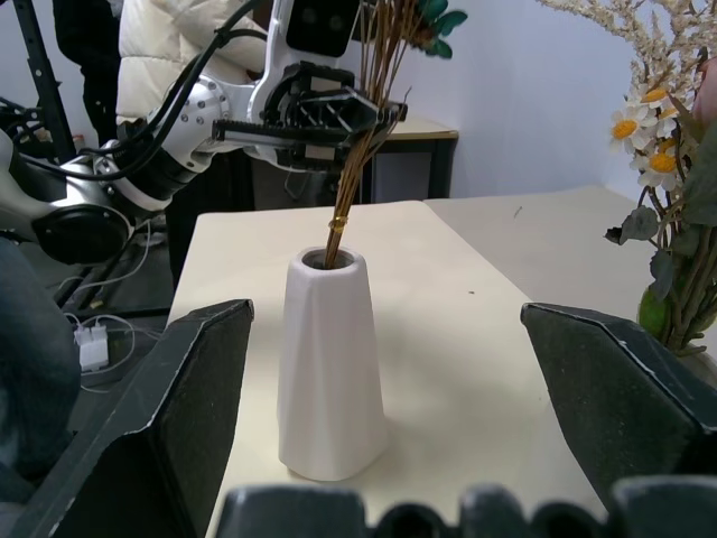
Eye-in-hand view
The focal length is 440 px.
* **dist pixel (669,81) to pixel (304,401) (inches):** 9.3
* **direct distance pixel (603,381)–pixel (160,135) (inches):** 13.3
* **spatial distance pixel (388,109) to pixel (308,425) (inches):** 7.3
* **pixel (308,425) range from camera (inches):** 10.6
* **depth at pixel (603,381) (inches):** 2.9
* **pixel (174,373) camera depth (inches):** 2.5
